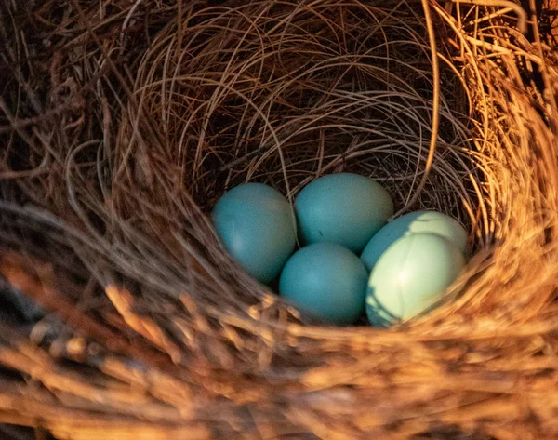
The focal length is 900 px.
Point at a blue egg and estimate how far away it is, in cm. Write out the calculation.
Location: (414, 227)
Opposite edges: (363, 250), (458, 222)
Size in the image = √((458 - 363)² + (250 - 222)²) = 99 px
True size ≈ 2.0 cm
Depth = focal length × true size / size in the image = 900 × 2.0 / 99 = 18.2 cm
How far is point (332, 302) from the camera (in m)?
0.17
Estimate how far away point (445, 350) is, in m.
0.15
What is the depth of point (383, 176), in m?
0.21
